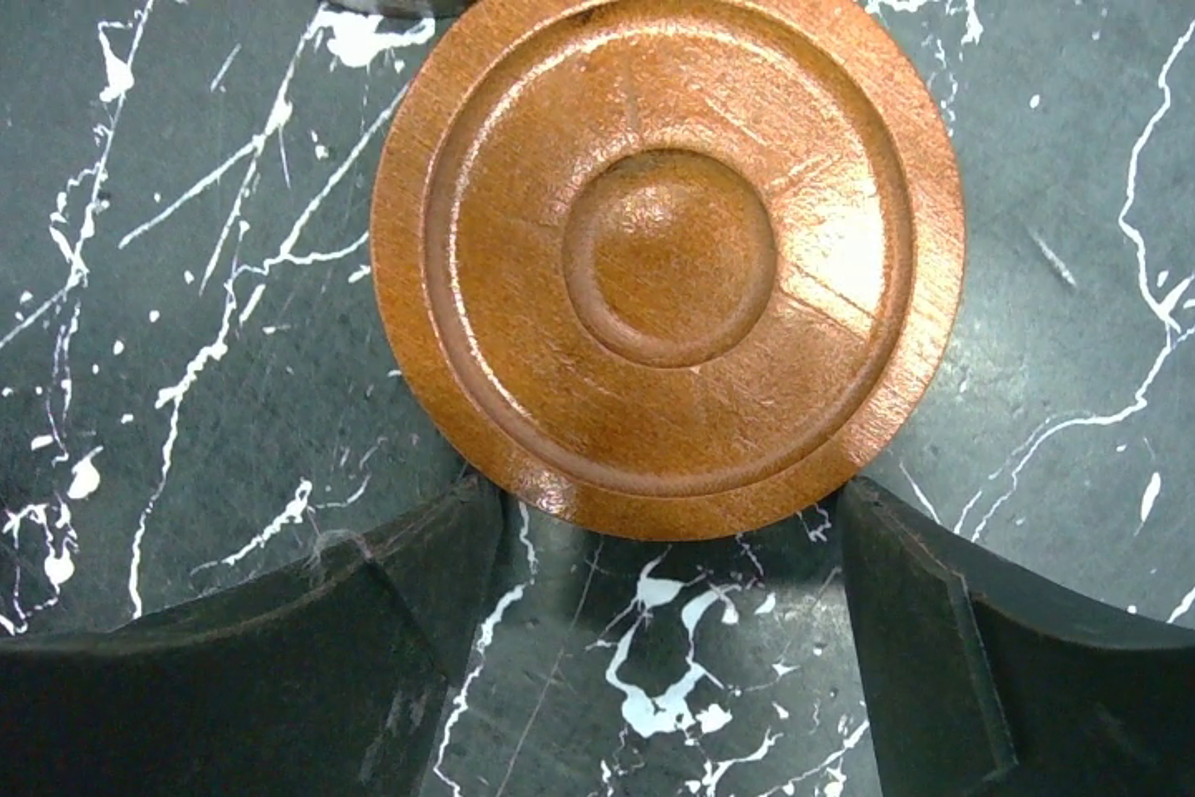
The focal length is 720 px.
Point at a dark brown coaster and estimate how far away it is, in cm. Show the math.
Pixel: (668, 266)
Opposite edges: (375, 269), (960, 269)
Size in the image = 960 − 375 = 585 px
Real size ≈ 10.5 cm
Distance from the camera = focal length × real size ÷ size in the image = 720 × 10.5 ÷ 585 = 12.9 cm
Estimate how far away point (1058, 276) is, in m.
0.143
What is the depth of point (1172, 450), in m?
0.151
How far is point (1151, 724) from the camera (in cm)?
5.1
